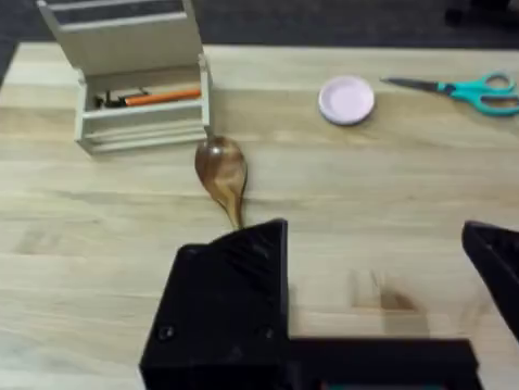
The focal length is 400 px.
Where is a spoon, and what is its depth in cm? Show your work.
Position in the image: (219, 160)
Edge pixels: (209, 192), (247, 170)
Size in pixels = √((247 - 209)² + (192 - 170)²) = 44 px
True size ≈ 5.9 cm
Depth = focal length × true size / size in pixels = 400 × 5.9 / 44 = 53.6 cm
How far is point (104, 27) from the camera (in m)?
0.514
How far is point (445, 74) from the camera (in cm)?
61.3
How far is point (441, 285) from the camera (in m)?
0.481
